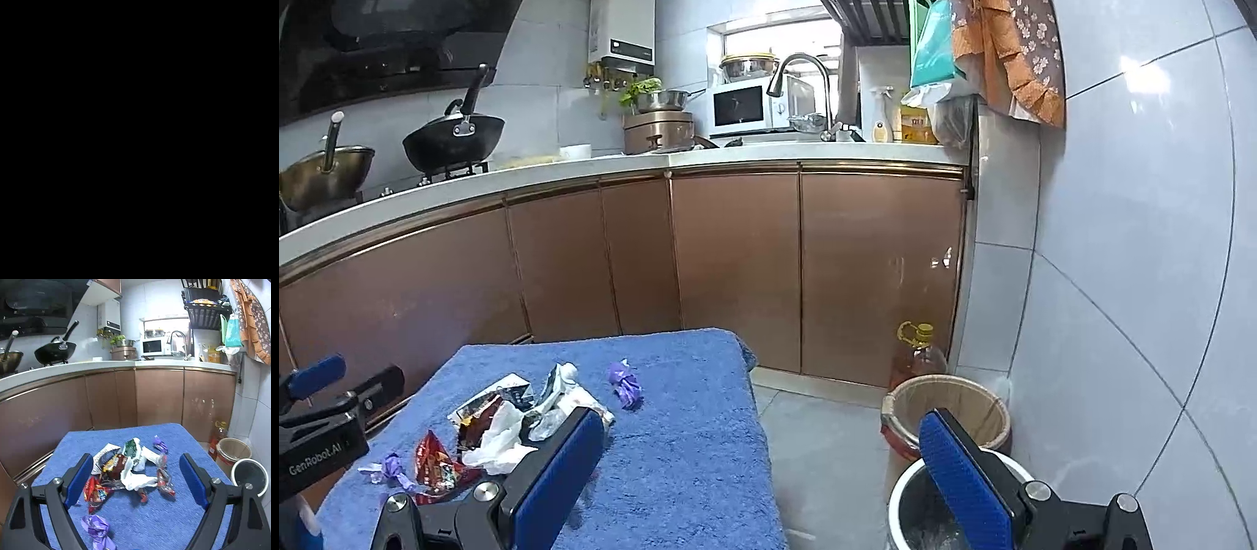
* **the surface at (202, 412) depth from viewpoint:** 100 centimeters
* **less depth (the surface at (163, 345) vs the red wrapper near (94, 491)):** the red wrapper near (94, 491)
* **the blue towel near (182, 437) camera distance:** 51 centimeters
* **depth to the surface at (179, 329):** 140 centimeters
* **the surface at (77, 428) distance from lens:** 66 centimeters
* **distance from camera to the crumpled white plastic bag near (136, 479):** 28 centimeters
